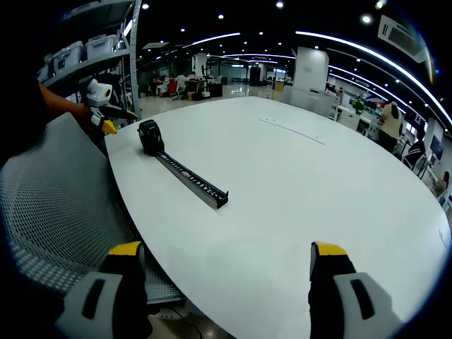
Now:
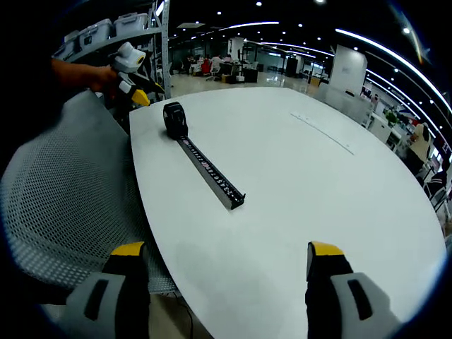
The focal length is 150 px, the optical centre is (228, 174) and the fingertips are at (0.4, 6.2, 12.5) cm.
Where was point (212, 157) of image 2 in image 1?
[191, 166]
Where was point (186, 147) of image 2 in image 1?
[164, 161]
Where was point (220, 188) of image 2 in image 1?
[204, 191]
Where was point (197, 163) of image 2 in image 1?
[177, 173]
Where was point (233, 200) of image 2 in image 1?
[218, 199]
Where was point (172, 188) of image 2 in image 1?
[157, 199]
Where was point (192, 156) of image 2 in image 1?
[171, 168]
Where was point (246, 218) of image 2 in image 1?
[234, 216]
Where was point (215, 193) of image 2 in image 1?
[199, 197]
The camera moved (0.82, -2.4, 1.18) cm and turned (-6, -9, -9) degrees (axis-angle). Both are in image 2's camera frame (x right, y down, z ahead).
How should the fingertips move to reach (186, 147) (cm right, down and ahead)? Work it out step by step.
Same point in image 1: (164, 161)
Lens distortion: small
With the camera's turn undone = (164, 161) rotated by (6, 9, 9) degrees = (193, 138)
Parallax in y = 138 - 147 = -9 px, too small to triangulate
Depth: about 32.1 cm
Right of the camera: about -9.4 cm
Down from the camera: about -6.1 cm
From the fingertips = (right, down, depth) - fingertips = (-9.4, -6.1, 32.1) - (0.4, 6.2, 12.5) = (-9.8, -12.3, 19.6) cm
Between the fingers? no
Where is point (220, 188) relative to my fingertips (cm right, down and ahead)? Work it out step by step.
Same point in image 1: (204, 191)
Lens distortion: small
With the camera's turn undone = (204, 191) rotated by (6, 9, 9) degrees = (227, 173)
Parallax in y = 173 - 188 = -15 px
Pixels from centre = 173 - 174 = -1 px
Depth = (focal length * move down - pixels from centre * move ahead) / parallax = (150 * (-2.4) - (-1) * 1.18) / (-15) = (-360 - (-1.18)) / (-15) = -358.82 / (-15) = 23.9 cm
Right of the camera = (x - centre x) * depth / focal length = (220 - 228) * 23.9 / 150 = -1.3 cm
Down from the camera = (y - centre y) * depth / focal length = (188 - 174) * 23.9 / 150 = 2.2 cm
From the fingertips = (right, down, depth) - fingertips = (-1.3, 2.2, 23.9) - (0.4, 6.2, 12.5) = (-1.7, -4.0, 11.4) cm
Between the fingers? no
